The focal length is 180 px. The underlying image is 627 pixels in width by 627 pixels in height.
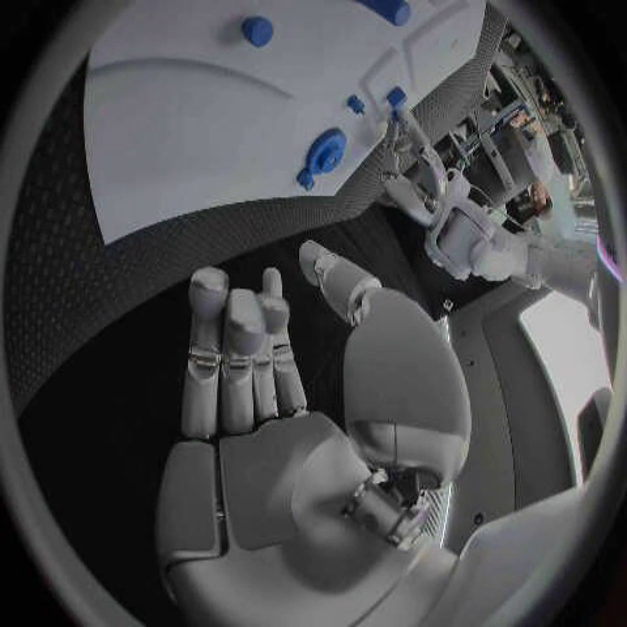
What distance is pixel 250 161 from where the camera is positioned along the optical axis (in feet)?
0.474

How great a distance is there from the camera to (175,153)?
86 mm

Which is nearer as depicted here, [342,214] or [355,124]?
[355,124]

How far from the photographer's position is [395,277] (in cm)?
205.8

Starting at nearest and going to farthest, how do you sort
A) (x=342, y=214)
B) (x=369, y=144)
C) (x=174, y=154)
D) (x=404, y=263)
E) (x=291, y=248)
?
1. (x=174, y=154)
2. (x=369, y=144)
3. (x=342, y=214)
4. (x=291, y=248)
5. (x=404, y=263)

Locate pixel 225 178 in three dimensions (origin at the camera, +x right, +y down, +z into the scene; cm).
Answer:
(-8.1, -10.5, 14.1)

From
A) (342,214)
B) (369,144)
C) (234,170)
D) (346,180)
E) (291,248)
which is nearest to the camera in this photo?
(234,170)

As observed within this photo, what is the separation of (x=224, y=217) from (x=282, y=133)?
0.107 metres

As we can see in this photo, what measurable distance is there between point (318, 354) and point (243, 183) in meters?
0.812

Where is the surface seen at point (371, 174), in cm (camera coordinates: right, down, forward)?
(16.5, -29.0, 39.0)

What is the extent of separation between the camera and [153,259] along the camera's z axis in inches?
5.80

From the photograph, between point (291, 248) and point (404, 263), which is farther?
point (404, 263)

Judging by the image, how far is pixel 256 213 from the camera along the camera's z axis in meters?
0.236

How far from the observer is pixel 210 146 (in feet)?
0.341

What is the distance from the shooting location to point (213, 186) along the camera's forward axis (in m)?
0.138

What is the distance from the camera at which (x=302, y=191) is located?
25.5 cm

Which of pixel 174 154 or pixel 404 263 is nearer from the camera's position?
pixel 174 154

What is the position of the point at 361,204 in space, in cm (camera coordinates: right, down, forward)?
(18.8, -31.0, 56.8)

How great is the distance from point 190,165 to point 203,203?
44mm

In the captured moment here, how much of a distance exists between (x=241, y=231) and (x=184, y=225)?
3.84 inches

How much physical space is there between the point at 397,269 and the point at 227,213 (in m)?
2.435

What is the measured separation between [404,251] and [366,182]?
265.5 centimetres

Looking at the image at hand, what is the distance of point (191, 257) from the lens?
20.1 cm
